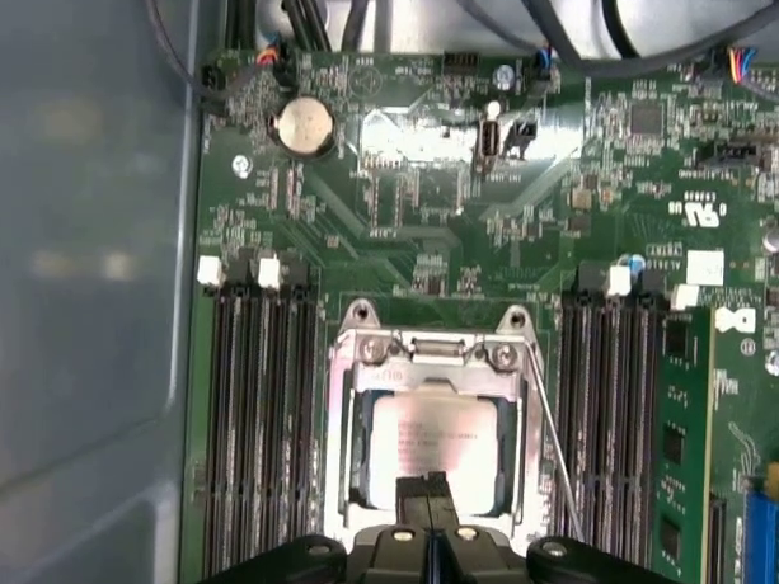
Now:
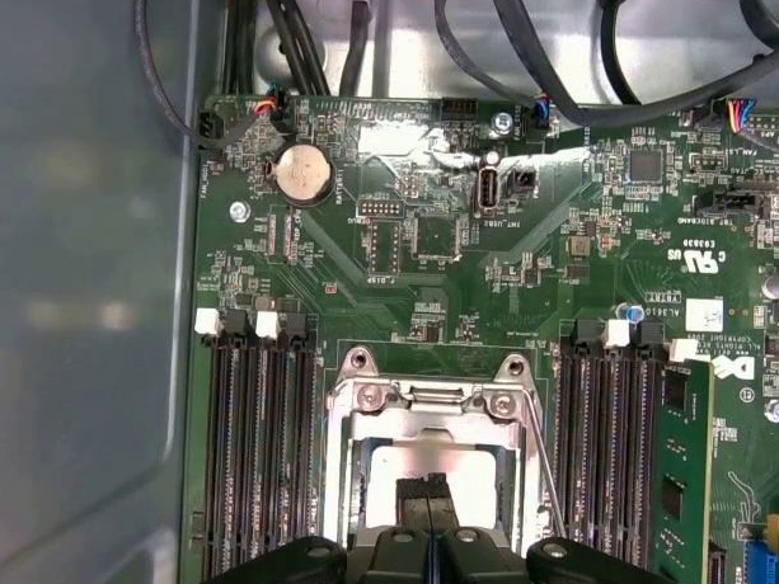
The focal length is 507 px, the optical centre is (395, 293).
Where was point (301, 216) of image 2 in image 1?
[304, 170]
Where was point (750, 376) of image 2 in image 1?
[751, 329]
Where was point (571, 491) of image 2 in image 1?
[572, 442]
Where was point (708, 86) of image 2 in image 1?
[709, 38]
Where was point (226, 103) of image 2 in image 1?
[229, 59]
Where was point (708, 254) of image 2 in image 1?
[709, 207]
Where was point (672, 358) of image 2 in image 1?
[674, 306]
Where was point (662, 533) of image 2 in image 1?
[663, 481]
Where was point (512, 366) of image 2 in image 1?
[514, 319]
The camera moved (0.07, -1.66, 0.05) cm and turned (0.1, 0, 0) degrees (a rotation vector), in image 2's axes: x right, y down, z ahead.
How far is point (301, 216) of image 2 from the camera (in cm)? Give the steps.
Match in image 1: (304, 170)
Lens distortion: small
With the camera's turn undone = (304, 170) rotated by (-0.1, 0, 0) degrees = (304, 171)
Parallax in y = 171 - 216 = -45 px
Pixels from centre = 171 - 293 = -122 px
Depth = (focal length * move down - pixels from centre * move ahead) / parallax = (507 * (-1.66) - (-122) * 0.05) / (-45) = (-841.62 - (-6.1)) / (-45) = -835.52 / (-45) = 18.6 cm
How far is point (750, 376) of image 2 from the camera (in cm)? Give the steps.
Match in image 1: (751, 329)
Lens distortion: small
With the camera's turn undone = (751, 329) rotated by (-0.1, 0, 0) degrees = (751, 330)
Parallax in y = 330 - 376 = -46 px
Pixels from centre = 330 - 293 = 37 px
Depth = (focal length * move down - pixels from centre * move ahead) / parallax = (507 * (-1.66) - 37 * 0.05) / (-46) = (-841.62 - 1.85) / (-46) = -843.47 / (-46) = 18.3 cm
